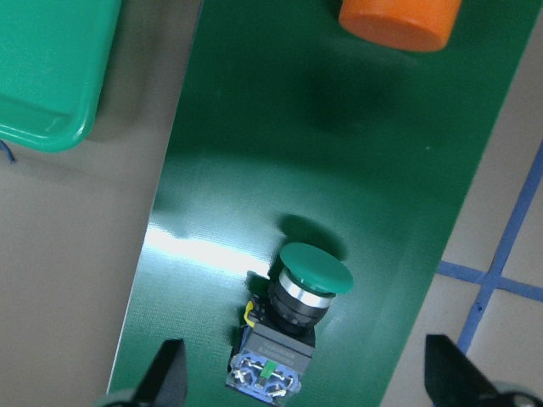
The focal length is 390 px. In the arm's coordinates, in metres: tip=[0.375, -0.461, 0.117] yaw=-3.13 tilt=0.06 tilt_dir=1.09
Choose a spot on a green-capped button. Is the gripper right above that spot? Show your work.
Green-capped button: pixel (316, 269)
Going straight down, the gripper lands at: (299, 318)
Offset right in the picture ≈ 0.007 m
Offset up in the picture ≈ 0.023 m
Picture right, in the arm's axes = (cos(yaw), sin(yaw)) = (cos(-3.13), sin(-3.13)) = (-1.000, -0.012)
Picture up, in the arm's axes = (-sin(yaw), cos(yaw)) = (0.012, -1.000)
Move = offset right × picture right + offset up × picture up = 0.007 × (-1.000, -0.012) + 0.023 × (0.012, -1.000) = (-0.007, -0.023) m
New position = tip + move = (0.375, -0.461) + (-0.007, -0.023) = (0.368, -0.484) m
Distance to move = √((-0.007)² + (-0.023)²) = 0.024 m
Lined up (within 0.02 m)? 0.024 ≥ 0.02, so no
